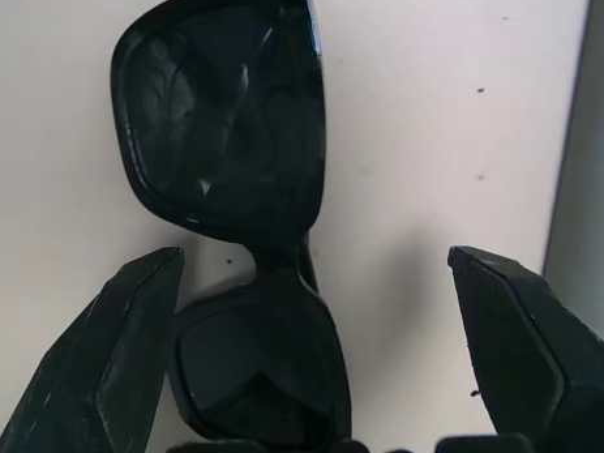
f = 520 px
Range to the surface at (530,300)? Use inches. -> 3.9
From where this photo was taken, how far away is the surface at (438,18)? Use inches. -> 5.8
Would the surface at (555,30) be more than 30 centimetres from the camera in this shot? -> No.
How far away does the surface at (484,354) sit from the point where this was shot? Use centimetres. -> 11.0
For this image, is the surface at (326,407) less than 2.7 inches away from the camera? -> No.
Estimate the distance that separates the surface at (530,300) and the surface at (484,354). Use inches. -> 0.7
